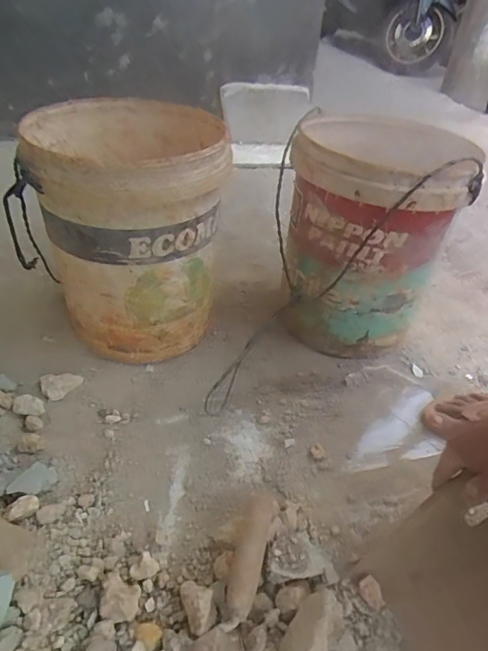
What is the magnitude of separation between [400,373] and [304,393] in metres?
0.18

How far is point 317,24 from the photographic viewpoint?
6.075 ft

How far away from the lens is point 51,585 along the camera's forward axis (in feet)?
1.56

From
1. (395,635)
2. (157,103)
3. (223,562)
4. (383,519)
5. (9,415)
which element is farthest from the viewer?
(157,103)

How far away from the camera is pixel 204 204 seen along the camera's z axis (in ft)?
2.23

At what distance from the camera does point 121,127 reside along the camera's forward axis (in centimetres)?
80.0

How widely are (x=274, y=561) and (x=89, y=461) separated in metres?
0.29

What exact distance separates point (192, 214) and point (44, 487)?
0.41m

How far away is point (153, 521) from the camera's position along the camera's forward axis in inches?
22.85

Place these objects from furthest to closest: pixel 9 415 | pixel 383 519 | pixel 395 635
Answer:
pixel 9 415 > pixel 383 519 > pixel 395 635

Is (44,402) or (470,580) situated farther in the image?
(44,402)

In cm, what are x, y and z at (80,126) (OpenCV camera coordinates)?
(-27.4, -33.3, 76.6)

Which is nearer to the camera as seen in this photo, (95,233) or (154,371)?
(95,233)

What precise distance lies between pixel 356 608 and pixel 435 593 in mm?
88

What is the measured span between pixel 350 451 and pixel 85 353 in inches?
19.08

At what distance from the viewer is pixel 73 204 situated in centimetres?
62.1

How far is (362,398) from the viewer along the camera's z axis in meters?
0.75

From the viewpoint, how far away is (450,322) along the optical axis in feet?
3.29

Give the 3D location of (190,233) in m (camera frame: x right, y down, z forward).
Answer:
(-0.080, -0.138, 0.689)

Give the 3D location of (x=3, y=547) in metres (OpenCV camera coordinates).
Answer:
(-0.249, 0.229, 0.474)

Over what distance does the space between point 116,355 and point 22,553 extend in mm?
371

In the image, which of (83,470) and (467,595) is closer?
(467,595)

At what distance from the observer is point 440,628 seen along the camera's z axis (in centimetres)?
47.5
